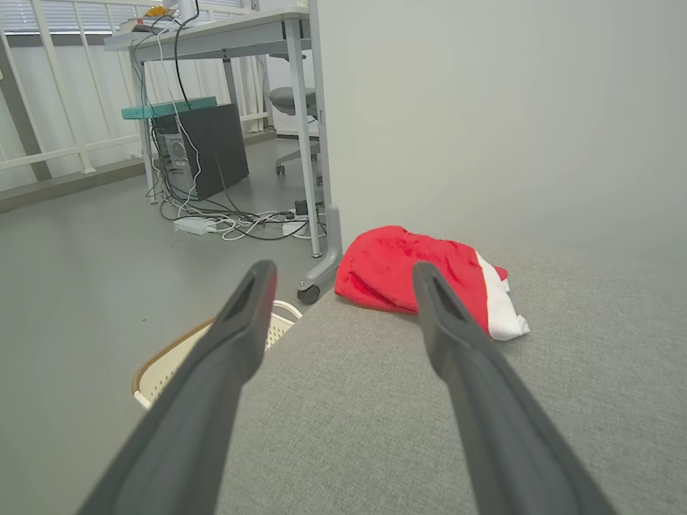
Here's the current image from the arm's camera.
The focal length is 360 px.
what is distance of the spot at 135,190 to the camera
Roughly 229.6 centimeters
what is distance of the spot at 562,294 to the camera
Roughly 36.9 centimeters
what is distance of the spot at 73,96 to the camera
Roughly 224.7 centimeters
what is distance of the spot at 293,207 to the camera
Roughly 171.5 centimeters
what is distance of the spot at 384,201 to the camera
Roughly 94.3 centimeters
what is distance of the spot at 215,348 to the camera
Roughly 7.4 centimeters
The spot at 293,207 is how far from the spot at 215,348?
Roughly 167.4 centimeters
